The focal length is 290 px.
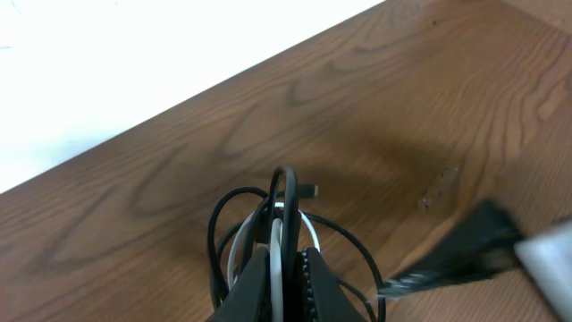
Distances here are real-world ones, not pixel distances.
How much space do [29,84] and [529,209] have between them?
1.799 feet

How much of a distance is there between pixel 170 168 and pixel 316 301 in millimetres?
316

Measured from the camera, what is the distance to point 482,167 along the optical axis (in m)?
0.374

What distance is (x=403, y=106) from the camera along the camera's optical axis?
42.3 cm

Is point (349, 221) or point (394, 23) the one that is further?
point (394, 23)

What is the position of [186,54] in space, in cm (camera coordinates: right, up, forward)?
(-12.4, 13.1, 35.3)

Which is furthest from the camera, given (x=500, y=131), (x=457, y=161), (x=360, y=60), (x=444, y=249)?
(x=360, y=60)

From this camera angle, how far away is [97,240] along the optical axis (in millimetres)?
292

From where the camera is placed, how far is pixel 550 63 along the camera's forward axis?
50.7 cm

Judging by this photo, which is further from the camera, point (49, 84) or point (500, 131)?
point (500, 131)

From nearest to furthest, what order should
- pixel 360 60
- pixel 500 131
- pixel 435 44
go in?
pixel 500 131 < pixel 360 60 < pixel 435 44

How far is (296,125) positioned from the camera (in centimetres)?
39.0

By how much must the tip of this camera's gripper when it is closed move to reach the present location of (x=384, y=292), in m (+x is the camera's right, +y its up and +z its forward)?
(0.055, -0.040, 0.067)

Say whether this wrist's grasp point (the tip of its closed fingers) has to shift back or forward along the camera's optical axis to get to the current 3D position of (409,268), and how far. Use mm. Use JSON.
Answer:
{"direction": "forward", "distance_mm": 58}

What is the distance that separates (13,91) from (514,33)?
76.0 cm

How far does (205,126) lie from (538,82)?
1.766 ft

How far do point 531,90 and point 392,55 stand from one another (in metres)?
0.227

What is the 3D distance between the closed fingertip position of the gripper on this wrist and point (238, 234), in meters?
0.206

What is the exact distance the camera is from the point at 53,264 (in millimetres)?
276

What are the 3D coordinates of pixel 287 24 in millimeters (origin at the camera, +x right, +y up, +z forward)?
(-1, 207, 438)

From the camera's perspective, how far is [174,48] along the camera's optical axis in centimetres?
33.7

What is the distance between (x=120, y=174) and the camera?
0.333 metres

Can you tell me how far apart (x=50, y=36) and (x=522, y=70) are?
0.655 metres

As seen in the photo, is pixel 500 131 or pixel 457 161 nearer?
pixel 457 161

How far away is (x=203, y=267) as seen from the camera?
11.22 inches

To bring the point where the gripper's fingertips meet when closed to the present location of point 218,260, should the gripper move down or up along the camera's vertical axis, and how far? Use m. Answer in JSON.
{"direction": "down", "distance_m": 0.065}

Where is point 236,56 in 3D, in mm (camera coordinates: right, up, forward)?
(-73, 148, 411)
